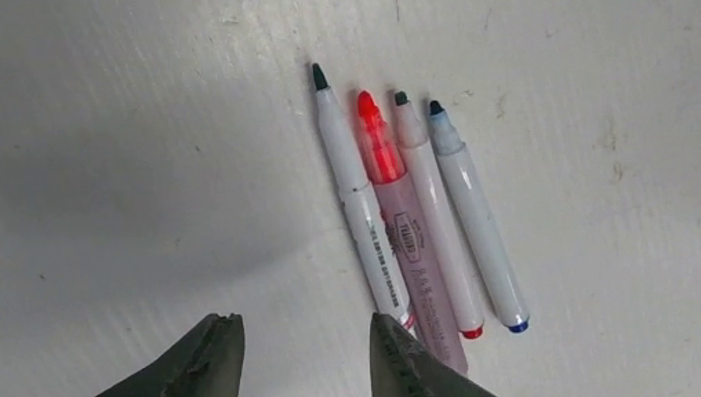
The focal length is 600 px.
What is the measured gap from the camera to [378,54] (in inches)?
6.31

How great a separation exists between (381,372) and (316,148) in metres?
0.069

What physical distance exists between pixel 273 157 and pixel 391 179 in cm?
3.3

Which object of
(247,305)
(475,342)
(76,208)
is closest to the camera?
(76,208)

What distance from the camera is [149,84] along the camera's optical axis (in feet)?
0.474

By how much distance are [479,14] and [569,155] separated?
0.054 meters

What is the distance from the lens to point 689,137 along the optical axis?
201 millimetres

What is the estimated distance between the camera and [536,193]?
190mm

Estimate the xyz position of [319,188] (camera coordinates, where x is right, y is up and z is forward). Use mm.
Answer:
(-9, 3, 167)

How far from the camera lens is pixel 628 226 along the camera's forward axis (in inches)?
8.09

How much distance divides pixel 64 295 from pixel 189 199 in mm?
43

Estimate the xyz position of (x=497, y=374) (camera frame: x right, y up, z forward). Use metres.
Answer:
(0.051, -0.061, 0.209)

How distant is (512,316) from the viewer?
19.2 centimetres

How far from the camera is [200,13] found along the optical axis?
0.470ft

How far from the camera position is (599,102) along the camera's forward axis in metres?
0.186

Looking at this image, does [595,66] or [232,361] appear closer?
[232,361]

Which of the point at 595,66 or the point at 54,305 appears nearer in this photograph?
the point at 54,305

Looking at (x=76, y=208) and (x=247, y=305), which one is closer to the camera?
(x=76, y=208)

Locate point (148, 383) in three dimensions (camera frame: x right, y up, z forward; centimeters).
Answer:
(-3.1, -2.9, 8.9)

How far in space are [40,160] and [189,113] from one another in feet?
0.124

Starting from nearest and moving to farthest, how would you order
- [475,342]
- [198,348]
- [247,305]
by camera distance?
[198,348]
[247,305]
[475,342]

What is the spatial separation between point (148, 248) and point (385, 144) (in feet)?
0.229

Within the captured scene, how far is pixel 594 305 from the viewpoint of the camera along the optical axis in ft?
0.697
